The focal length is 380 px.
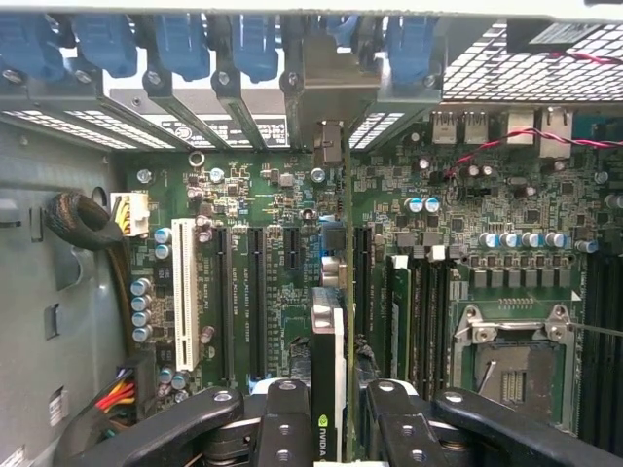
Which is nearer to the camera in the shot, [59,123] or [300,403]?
[300,403]

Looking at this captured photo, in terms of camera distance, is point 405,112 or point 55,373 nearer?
point 405,112

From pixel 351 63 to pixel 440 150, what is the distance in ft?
0.41

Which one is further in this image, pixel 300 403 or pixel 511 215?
pixel 511 215

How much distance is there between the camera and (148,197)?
8.69 inches

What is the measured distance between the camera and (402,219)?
0.743 ft

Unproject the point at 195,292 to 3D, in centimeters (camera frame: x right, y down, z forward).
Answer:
(-6.7, 3.2, 22.2)

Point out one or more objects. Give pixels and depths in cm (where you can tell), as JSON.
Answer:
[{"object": "green motherboard", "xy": [291, 225], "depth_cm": 22.6}, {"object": "thin green GPU card", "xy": [337, 332]}]

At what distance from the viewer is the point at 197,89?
4.49 inches

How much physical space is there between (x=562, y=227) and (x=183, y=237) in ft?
0.73

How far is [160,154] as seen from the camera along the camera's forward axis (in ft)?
0.72

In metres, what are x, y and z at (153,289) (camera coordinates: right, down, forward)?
(-0.092, 0.030, 0.224)

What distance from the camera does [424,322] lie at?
0.751 feet

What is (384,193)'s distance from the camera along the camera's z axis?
22.5 cm

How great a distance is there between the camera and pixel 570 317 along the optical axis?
0.23 m

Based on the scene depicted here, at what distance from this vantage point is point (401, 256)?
0.21 metres

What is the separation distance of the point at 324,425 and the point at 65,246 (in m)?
0.14

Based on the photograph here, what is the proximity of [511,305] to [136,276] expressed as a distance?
0.740 ft
